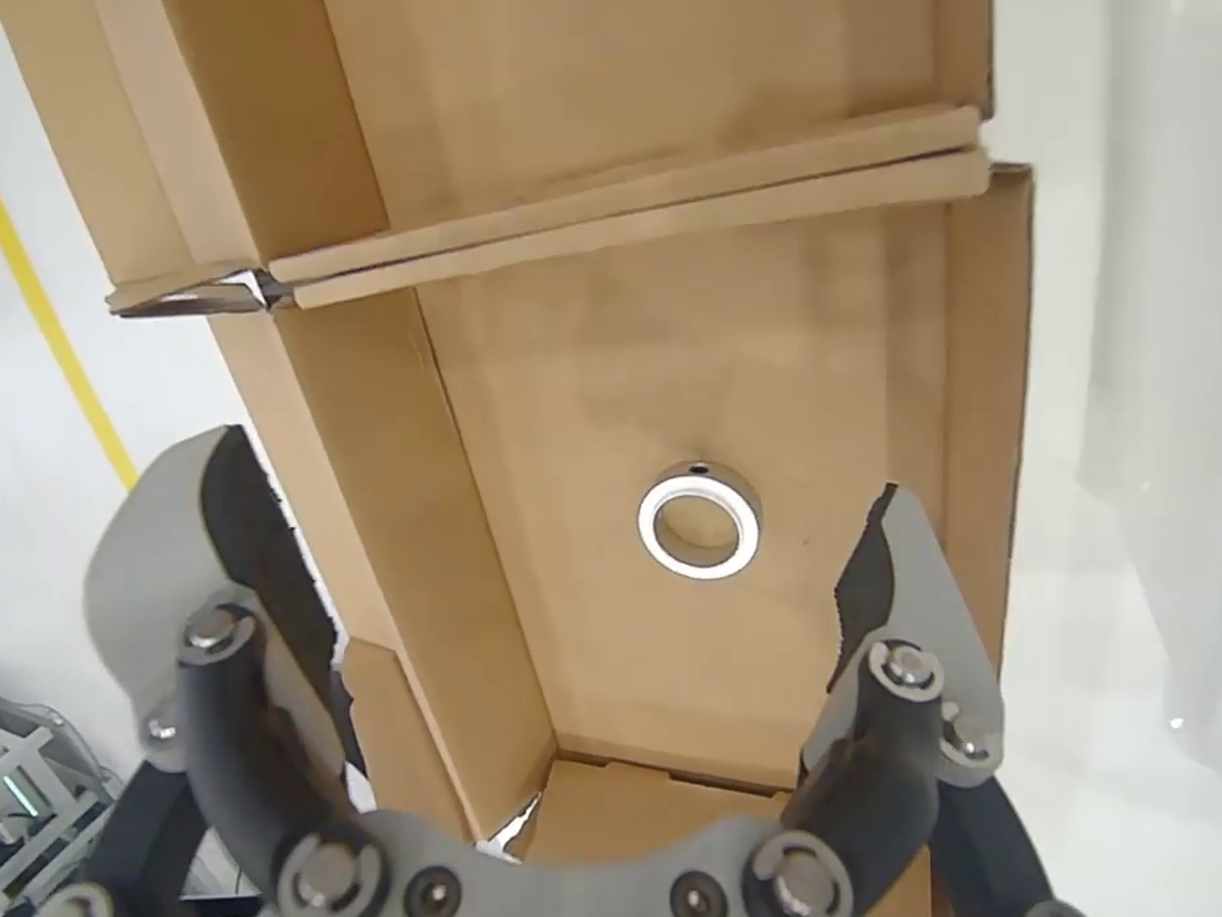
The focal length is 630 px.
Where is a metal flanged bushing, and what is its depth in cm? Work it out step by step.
Position in the image: (716, 484)
Edge pixels: (637, 521), (759, 521)
Span in pixels = 759 - 637 = 122 px
Real span ≈ 4.9 cm
Distance from the camera = focal length · real span / span in pixels = 630 · 4.9 / 122 = 25.3 cm
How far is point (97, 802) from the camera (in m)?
3.014
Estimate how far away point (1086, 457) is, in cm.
20.1
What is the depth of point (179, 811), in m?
0.076
